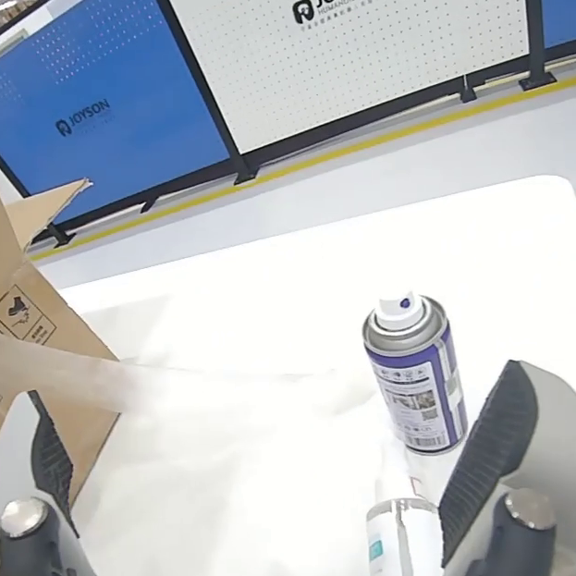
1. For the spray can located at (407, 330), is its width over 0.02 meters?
yes
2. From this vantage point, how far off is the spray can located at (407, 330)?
0.213 meters
